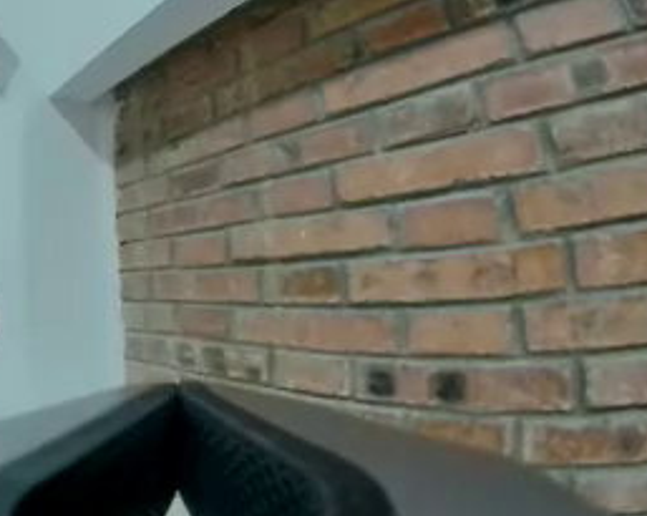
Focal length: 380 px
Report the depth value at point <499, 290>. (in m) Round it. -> 0.41 m
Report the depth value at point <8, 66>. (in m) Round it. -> 0.52 m
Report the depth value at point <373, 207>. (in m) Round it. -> 0.47 m
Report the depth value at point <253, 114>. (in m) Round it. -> 0.53 m
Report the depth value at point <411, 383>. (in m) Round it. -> 0.45 m
